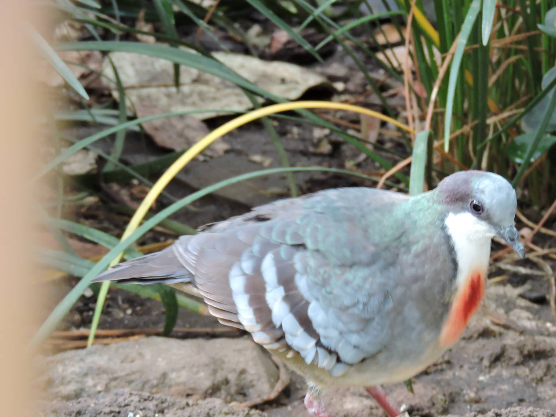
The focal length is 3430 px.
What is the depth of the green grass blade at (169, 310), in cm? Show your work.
Edge pixels: (163, 285), (168, 335)
True size ≈ 2.9 cm
Apparent size = sqrt((168 - 163)^2 + (335 - 285)^2) = 50 px
Depth = focal length * true size / apparent size = 3430 * 2.9 / 50 = 198.9 cm
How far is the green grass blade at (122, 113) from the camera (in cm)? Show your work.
Edge pixels: (111, 57), (108, 170)
True size ≈ 7.2 cm
Apparent size = sqrt((111 - 108)^2 + (170 - 57)^2) = 113 px
Depth = focal length * true size / apparent size = 3430 * 7.2 / 113 = 218.5 cm
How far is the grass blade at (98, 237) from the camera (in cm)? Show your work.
Edge pixels: (55, 219), (138, 256)
True size ≈ 5.7 cm
Apparent size = sqrt((138 - 55)^2 + (256 - 219)^2) = 91 px
Depth = focal length * true size / apparent size = 3430 * 5.7 / 91 = 214.8 cm
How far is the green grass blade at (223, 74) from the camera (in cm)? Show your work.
Edge pixels: (68, 45), (411, 129)
True size ≈ 22.4 cm
Apparent size = sqrt((411 - 68)^2 + (129 - 45)^2) = 353 px
Depth = focal length * true size / apparent size = 3430 * 22.4 / 353 = 217.7 cm
